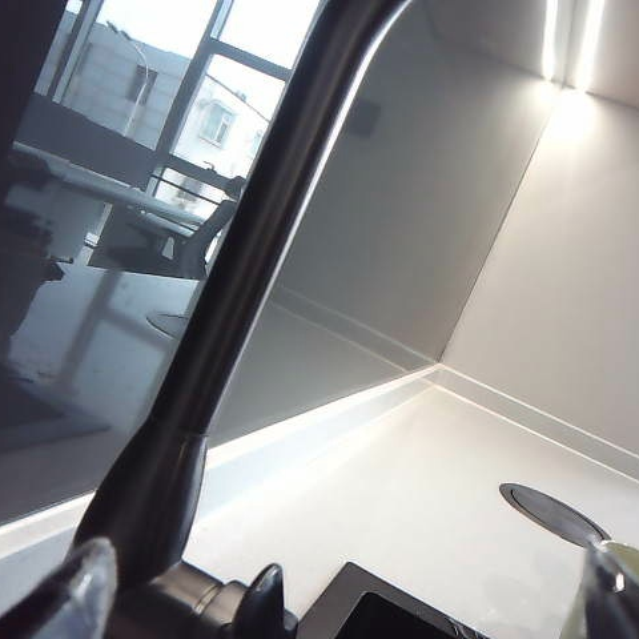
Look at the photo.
Locate the faucet and estimate the distance from the camera (meters). It may not be in the frame, in which case answer "n/a".
253,254, 0.217 m
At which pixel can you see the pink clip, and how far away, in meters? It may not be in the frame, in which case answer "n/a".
n/a
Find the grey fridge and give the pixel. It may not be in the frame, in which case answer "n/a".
n/a
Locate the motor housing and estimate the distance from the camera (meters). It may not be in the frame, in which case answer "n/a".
n/a
